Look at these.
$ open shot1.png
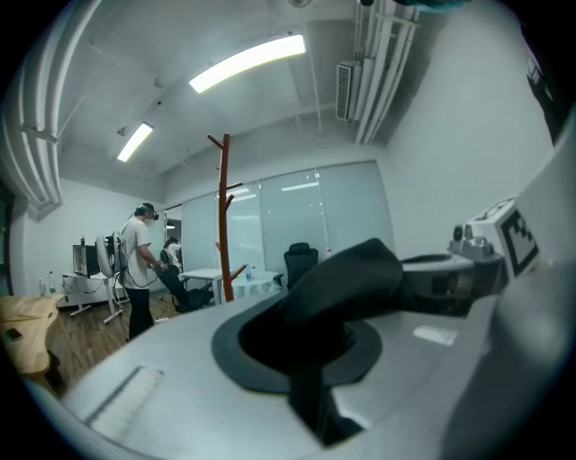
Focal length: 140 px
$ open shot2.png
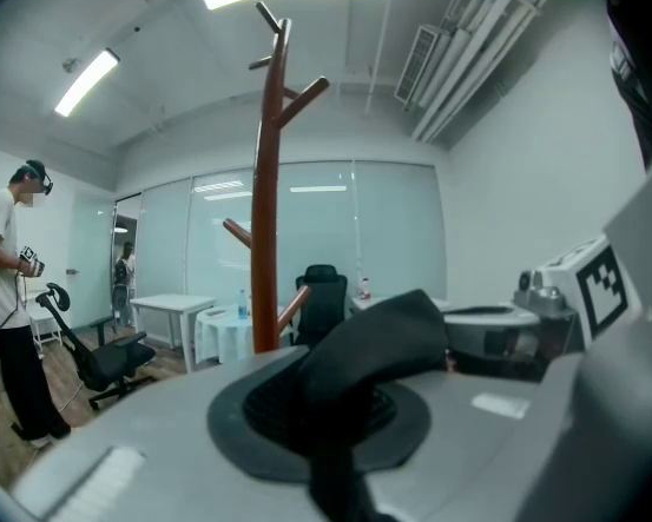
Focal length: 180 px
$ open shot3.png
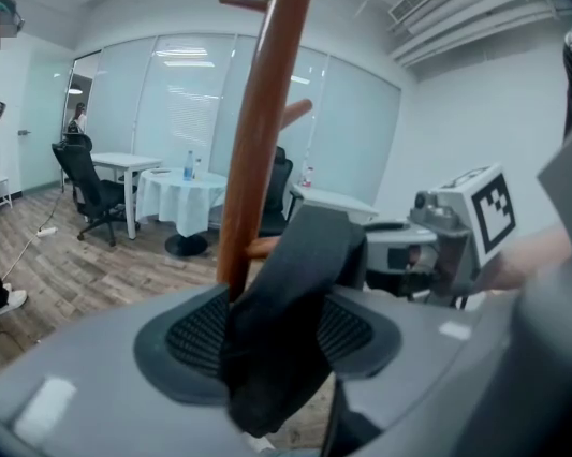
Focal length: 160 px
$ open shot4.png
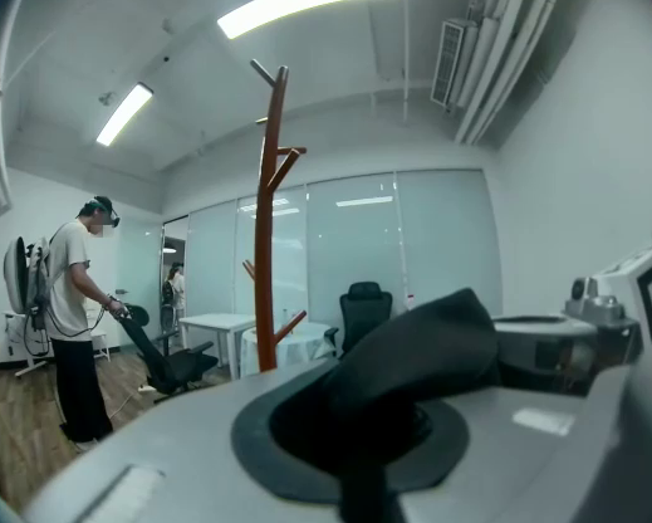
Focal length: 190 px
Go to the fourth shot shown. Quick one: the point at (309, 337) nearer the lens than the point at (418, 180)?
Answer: Yes.
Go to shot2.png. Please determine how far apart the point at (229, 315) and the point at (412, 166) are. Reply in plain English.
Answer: distance from the point at (229, 315) to the point at (412, 166) is roughly 2.67 m
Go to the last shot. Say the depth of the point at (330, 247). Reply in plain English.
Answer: From the lens, the point at (330, 247) is about 2.17 m away.
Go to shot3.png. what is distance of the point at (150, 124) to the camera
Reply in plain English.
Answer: From the look of it, the point at (150, 124) is 1.30 m from the camera.
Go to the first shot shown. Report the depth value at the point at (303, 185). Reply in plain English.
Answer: The camera's distance to the point at (303, 185) comes out to 2.33 m.
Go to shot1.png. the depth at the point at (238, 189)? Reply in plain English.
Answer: Seen from the camera, the point at (238, 189) lies at a depth of 2.63 m.
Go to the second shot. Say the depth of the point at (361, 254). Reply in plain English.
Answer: The camera depth at the point at (361, 254) is 2.00 m.
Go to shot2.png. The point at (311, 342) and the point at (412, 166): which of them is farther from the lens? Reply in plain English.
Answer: Of the point at (311, 342) and the point at (412, 166), the more remote from the camera is the point at (412, 166).
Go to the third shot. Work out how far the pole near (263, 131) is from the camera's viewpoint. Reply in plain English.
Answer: The pole near (263, 131) is at a depth of 0.10 m.
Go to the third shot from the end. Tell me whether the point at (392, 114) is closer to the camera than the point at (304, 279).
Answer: No.
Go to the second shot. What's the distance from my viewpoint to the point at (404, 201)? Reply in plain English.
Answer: The z-distance from the camera to the point at (404, 201) is 2.05 m.
